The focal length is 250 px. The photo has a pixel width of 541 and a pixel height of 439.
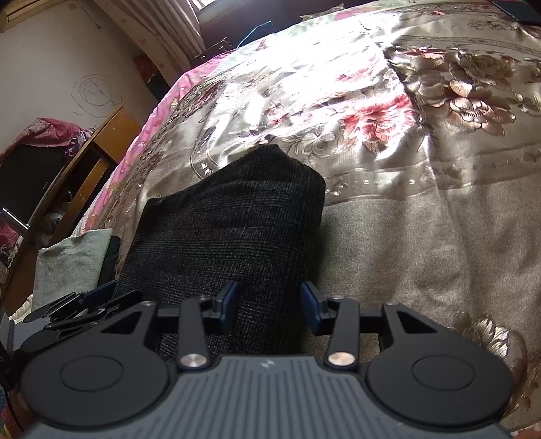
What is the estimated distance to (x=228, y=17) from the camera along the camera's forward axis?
1536 mm

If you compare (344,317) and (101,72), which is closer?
(344,317)

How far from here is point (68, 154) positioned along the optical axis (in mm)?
1048

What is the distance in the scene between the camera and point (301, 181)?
0.209 m

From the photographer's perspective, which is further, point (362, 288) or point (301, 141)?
point (301, 141)

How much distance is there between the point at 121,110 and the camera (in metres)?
1.244

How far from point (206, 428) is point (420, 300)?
15.9 centimetres

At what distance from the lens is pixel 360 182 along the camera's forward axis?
221 millimetres

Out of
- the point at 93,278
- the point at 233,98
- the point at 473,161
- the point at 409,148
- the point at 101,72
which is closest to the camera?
the point at 473,161

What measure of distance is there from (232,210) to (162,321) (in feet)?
0.469

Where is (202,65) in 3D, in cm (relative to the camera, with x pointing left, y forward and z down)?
(34.9, 114.9, -88.6)

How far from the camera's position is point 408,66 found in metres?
0.271

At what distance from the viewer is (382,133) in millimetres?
232

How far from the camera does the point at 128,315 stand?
7.3cm

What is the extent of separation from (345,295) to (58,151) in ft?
5.700

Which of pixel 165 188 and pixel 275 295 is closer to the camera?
pixel 275 295

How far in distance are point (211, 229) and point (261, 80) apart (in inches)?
17.93

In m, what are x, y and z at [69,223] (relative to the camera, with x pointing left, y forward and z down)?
(0.960, 0.951, -0.017)

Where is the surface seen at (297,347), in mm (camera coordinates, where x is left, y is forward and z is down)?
(-23, 173, 91)

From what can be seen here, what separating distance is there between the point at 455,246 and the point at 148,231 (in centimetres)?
30.9

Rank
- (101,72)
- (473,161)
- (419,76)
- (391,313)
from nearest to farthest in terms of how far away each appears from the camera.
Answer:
(391,313), (473,161), (419,76), (101,72)

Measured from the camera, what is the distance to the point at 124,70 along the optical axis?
1.746 m

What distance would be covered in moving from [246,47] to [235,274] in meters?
1.119
